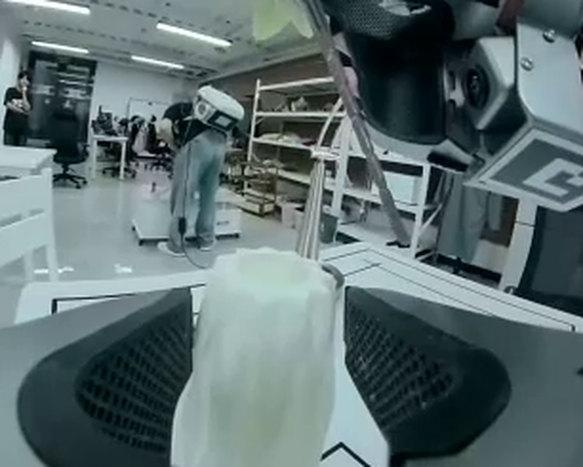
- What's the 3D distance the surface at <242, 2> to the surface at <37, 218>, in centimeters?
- Looks like 368cm.
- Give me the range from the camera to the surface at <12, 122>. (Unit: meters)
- 2.81m, roughly.
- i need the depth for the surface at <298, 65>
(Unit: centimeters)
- The camera is 406cm from the surface at <298, 65>.
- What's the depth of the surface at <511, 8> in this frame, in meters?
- Maybe 0.09m.
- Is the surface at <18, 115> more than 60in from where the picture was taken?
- yep
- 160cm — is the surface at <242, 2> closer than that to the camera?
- nope
